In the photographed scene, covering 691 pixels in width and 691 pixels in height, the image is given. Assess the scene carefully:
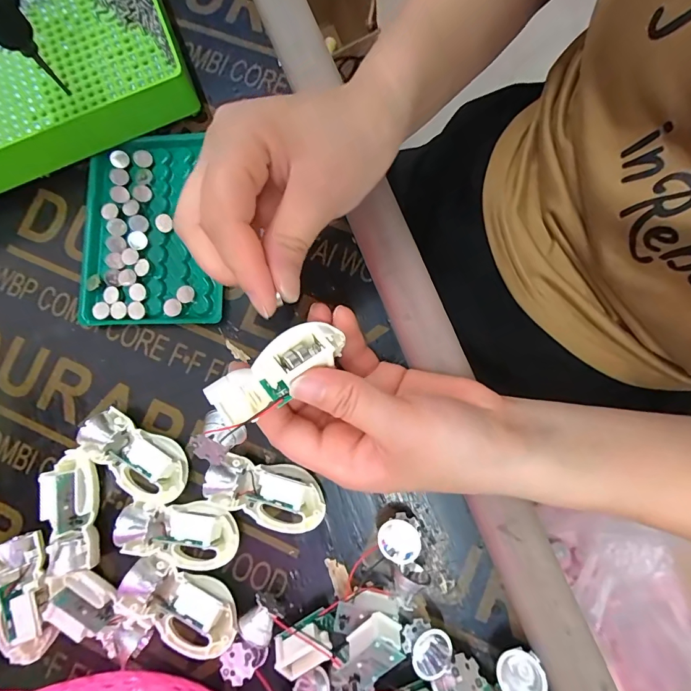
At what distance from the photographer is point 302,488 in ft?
0.70

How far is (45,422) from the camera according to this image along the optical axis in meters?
0.25

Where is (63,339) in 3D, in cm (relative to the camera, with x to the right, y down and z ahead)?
(-18.6, -0.4, 25.8)

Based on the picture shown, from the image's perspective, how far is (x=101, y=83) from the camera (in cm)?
26.3

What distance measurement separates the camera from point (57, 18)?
271mm

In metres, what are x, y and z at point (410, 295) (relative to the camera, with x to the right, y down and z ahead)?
(0.039, -0.030, 0.234)

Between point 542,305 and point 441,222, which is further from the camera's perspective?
point 441,222

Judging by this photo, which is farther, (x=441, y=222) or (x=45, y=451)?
(x=441, y=222)

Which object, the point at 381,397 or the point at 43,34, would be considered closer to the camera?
the point at 381,397

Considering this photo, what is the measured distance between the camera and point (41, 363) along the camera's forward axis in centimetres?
25.6

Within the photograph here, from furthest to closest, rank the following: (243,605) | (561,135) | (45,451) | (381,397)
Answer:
(561,135)
(45,451)
(243,605)
(381,397)

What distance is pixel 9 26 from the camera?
0.683 ft

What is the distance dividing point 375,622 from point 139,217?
0.28m

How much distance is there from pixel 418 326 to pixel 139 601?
0.22 meters

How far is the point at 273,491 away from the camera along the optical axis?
0.22 metres

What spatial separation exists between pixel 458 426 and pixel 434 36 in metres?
0.21

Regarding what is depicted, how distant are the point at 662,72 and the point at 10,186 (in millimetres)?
387

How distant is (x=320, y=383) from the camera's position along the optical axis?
0.17m

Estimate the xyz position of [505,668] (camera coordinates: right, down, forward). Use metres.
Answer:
(0.083, 0.166, 0.201)

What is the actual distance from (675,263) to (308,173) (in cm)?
19.9

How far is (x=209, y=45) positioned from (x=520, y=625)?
0.42 meters

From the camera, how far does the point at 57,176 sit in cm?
26.8

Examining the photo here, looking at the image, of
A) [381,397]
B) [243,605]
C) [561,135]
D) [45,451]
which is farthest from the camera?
[561,135]
